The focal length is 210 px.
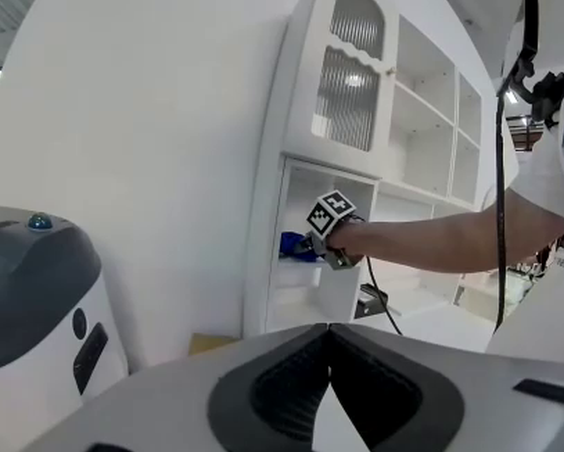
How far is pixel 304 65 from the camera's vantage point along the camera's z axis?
0.41m

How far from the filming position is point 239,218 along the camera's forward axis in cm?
67.3

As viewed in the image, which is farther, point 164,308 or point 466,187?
point 466,187

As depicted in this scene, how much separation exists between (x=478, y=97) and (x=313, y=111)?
973 millimetres

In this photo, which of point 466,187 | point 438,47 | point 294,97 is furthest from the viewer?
point 466,187

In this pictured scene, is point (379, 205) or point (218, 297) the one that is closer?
point (218, 297)

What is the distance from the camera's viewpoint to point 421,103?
0.53 m

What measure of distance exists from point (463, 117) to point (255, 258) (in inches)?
46.22

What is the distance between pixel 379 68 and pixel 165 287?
918mm

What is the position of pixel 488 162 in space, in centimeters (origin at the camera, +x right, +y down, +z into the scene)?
(154.7, -49.7, 107.9)

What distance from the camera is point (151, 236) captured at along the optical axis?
62.1 centimetres

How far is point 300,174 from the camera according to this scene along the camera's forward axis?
588 mm

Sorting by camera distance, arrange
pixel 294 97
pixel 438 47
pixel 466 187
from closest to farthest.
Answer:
pixel 294 97 < pixel 438 47 < pixel 466 187

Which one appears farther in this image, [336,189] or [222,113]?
[336,189]

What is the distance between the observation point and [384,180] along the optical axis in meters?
0.54

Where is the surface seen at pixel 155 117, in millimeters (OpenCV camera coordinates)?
(-393, -320, 570)

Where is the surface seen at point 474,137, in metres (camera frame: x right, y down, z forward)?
(0.905, -0.438, 0.695)

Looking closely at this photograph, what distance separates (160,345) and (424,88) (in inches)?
59.78

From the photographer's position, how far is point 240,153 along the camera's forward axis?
0.64m

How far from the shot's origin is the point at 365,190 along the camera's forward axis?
22.59 inches

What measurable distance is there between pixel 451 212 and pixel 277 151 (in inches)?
37.97

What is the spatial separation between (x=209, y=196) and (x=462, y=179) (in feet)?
3.60

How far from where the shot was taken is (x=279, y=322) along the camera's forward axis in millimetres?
650
